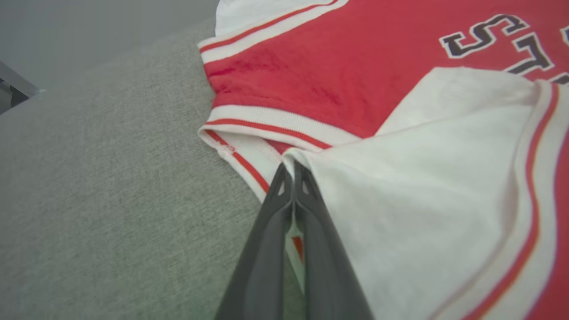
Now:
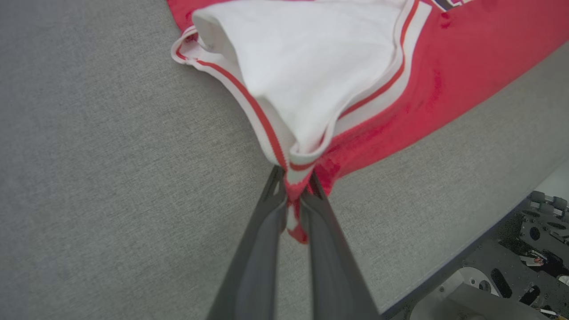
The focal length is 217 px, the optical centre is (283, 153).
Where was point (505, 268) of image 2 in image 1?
out of view
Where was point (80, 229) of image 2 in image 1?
out of view
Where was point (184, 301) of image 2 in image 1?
out of view
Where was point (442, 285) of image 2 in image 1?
out of view
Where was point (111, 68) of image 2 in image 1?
[165, 288]
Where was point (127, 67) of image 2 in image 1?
[192, 288]
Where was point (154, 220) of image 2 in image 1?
out of view
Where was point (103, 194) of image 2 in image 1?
out of view
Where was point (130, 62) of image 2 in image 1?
[197, 275]
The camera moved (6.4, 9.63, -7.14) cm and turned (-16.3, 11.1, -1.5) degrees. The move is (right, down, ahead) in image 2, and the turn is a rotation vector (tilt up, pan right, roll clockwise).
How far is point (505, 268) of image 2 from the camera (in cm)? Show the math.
Same point in image 1: out of view, so can't triangulate
Depth by eye ≈ 36.8 cm
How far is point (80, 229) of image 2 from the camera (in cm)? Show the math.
Same point in image 1: out of view, so can't triangulate
Depth by eye ≈ 14.3 cm
